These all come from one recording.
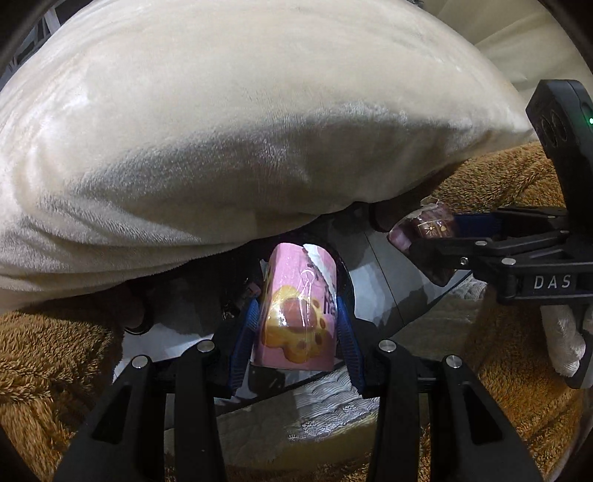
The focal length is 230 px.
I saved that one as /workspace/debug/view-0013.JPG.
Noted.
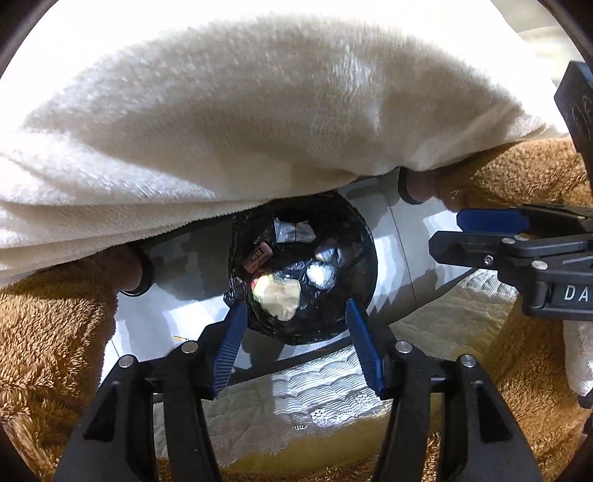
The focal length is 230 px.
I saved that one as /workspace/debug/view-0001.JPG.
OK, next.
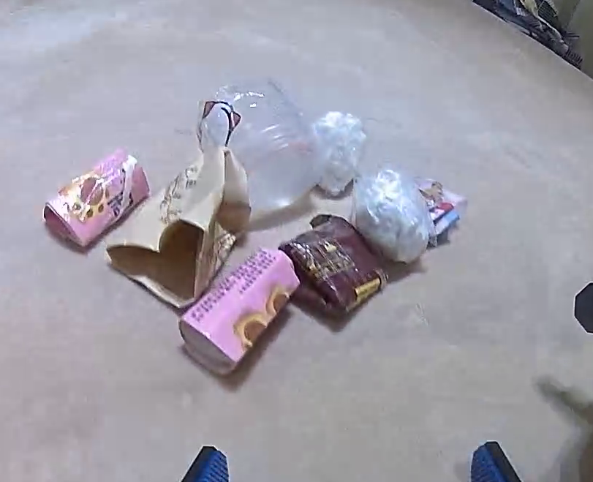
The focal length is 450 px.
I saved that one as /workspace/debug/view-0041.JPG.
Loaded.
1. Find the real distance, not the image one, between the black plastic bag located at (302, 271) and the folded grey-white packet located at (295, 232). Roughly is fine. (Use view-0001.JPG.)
Roughly 8 cm.
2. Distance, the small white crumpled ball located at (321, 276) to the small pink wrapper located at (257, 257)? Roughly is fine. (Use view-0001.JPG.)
Roughly 14 cm.
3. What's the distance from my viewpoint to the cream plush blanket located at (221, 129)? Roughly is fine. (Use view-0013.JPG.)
Roughly 9 cm.
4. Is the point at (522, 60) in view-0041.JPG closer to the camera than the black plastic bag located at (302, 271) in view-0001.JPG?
No.
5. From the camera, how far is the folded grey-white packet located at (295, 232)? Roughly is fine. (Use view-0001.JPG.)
Roughly 46 cm.
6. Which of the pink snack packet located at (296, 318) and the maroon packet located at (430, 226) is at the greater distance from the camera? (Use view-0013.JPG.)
The maroon packet.
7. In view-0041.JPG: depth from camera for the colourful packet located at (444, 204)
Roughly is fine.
Roughly 30 cm.
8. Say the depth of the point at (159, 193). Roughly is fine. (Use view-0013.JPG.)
Roughly 10 cm.
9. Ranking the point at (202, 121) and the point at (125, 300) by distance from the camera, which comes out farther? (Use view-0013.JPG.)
The point at (125, 300).
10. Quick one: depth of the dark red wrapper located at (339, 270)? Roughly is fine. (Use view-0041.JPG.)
Roughly 25 cm.
